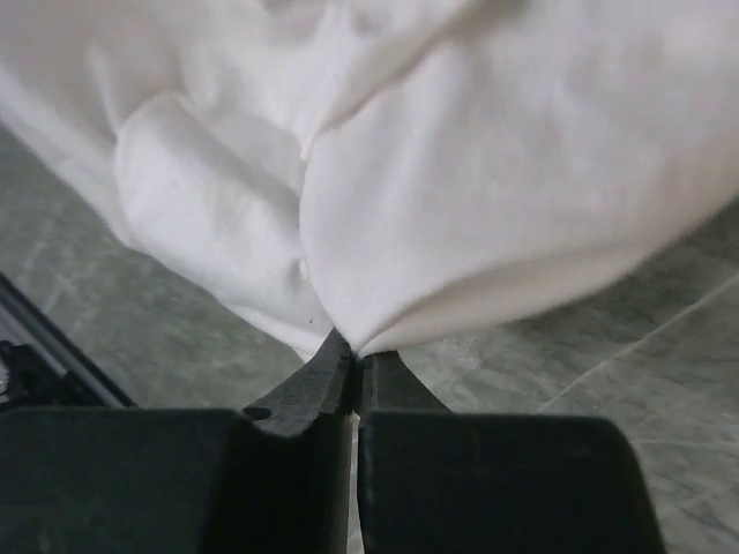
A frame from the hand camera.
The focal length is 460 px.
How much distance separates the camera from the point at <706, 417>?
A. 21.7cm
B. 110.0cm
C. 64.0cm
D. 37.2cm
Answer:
A
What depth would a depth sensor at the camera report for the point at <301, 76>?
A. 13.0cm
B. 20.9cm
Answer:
B
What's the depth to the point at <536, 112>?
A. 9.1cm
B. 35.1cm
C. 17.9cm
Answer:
C
